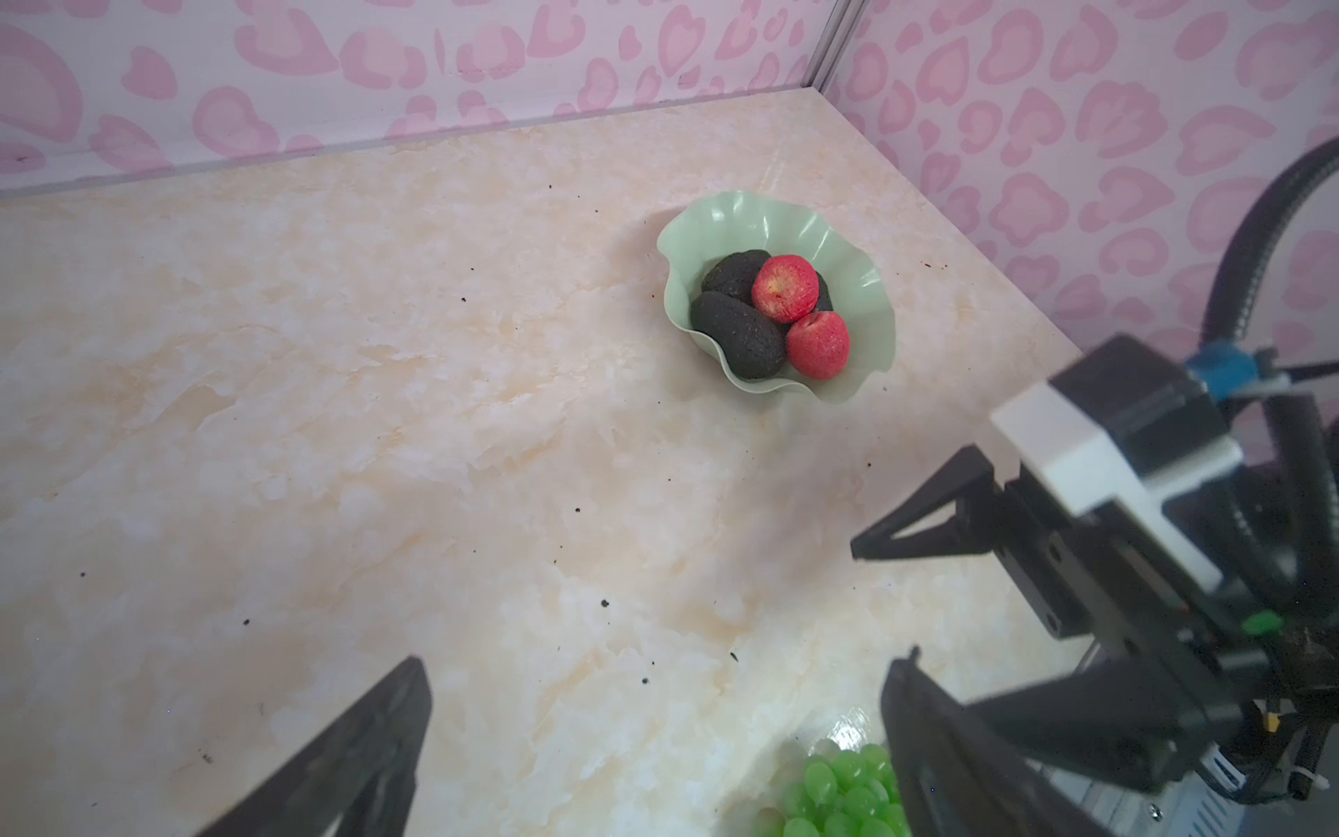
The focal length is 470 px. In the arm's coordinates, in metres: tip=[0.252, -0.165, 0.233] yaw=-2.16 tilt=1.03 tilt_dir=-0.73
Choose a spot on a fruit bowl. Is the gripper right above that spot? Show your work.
Fruit bowl: at (732, 222)
Spot straight below the gripper: (563, 714)
Offset right in the image ≈ 0.128 m
Offset up in the image ≈ 0.392 m
Image right, in the arm's axes = (cos(yaw), sin(yaw)) = (cos(-2.16), sin(-2.16)) = (-0.556, -0.831)
Image up, in the arm's axes = (-sin(yaw), cos(yaw)) = (0.831, -0.556)
Move = offset right × image right + offset up × image up = 0.128 × (-0.556, -0.831) + 0.392 × (0.831, -0.556) = (0.255, -0.324) m
New position = tip + move = (0.252, -0.165) + (0.255, -0.324) = (0.507, -0.489) m
Length of the move = √(0.255² + (-0.324)²) = 0.412 m
Lined up (within 0.02 m)? 0.412 ≥ 0.02, so no
